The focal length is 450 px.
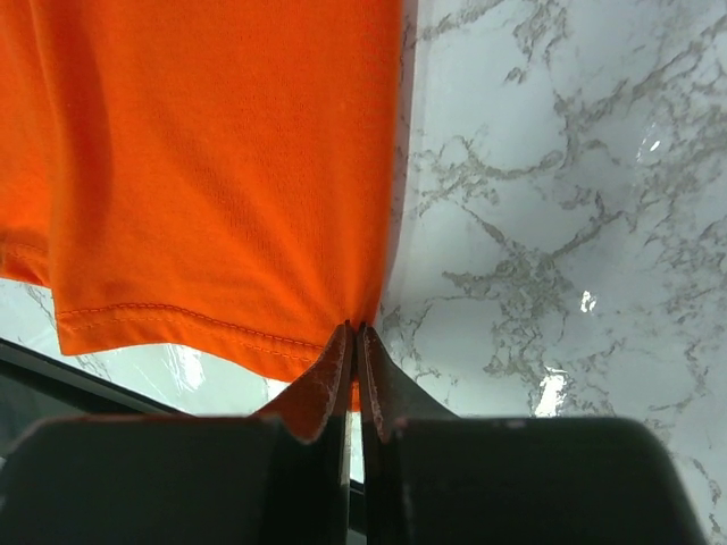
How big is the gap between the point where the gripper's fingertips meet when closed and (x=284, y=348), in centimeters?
3.2

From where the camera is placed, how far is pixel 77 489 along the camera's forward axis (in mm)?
31

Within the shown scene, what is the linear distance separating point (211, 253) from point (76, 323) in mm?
92

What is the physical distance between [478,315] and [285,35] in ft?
0.31

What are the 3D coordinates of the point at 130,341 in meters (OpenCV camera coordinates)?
(-0.105, 0.031, 0.200)

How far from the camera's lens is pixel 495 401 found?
14.4cm

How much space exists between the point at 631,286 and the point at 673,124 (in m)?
0.04

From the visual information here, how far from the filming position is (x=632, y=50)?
89 millimetres

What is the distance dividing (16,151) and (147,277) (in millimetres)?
75

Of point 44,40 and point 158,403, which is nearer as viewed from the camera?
point 44,40

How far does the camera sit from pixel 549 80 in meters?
0.10

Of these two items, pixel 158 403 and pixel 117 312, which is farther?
pixel 158 403

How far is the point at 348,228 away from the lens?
13.1cm

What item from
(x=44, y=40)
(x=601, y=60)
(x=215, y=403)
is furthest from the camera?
(x=215, y=403)

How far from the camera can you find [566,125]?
0.328 ft

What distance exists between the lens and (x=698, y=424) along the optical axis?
4.72 inches

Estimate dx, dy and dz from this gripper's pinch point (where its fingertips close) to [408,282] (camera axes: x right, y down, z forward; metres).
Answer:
(0.016, -0.018, -0.012)

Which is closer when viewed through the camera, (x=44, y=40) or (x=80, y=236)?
(x=44, y=40)

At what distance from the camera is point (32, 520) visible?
30 mm

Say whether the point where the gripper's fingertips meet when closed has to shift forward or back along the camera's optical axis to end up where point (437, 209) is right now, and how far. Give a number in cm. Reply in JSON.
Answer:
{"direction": "back", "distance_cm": 2.7}

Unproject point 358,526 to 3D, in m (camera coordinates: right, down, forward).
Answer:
(-0.001, 0.112, 0.196)

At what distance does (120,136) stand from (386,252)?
10.3cm

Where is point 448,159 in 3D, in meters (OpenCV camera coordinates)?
(0.022, -0.029, 0.114)

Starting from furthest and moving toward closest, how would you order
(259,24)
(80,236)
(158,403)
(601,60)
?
(158,403) → (80,236) → (259,24) → (601,60)

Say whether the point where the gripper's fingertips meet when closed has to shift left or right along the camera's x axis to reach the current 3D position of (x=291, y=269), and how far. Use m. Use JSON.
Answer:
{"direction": "left", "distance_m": 0.021}

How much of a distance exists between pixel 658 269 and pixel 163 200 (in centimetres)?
15.4

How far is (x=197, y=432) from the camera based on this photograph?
0.110ft
